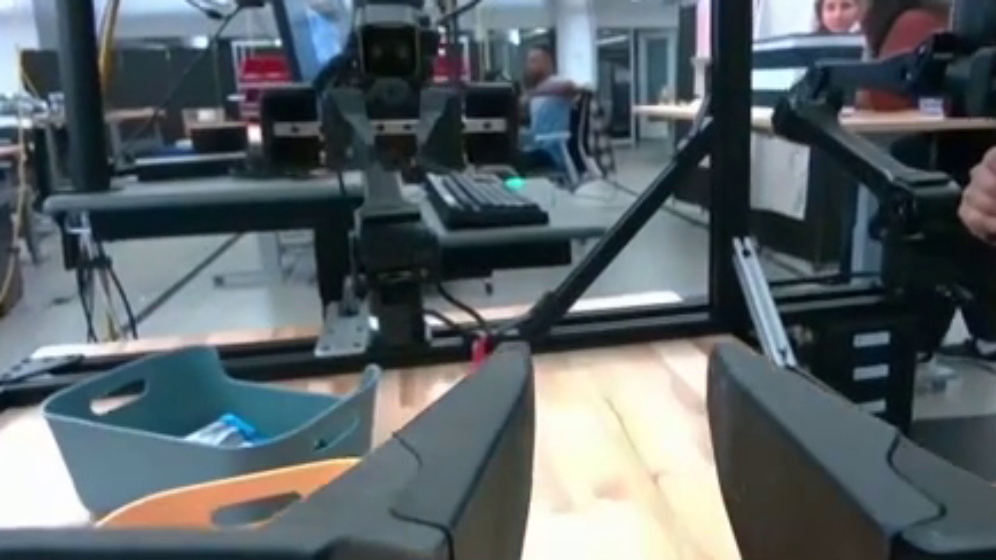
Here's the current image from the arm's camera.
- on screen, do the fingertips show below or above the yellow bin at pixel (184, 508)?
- Above
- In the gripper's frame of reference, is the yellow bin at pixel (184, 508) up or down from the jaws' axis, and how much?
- Down 20.1 cm
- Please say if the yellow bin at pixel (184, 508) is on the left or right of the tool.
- Left
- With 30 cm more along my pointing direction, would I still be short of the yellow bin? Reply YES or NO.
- NO
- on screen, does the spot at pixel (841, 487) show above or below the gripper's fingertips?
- Below
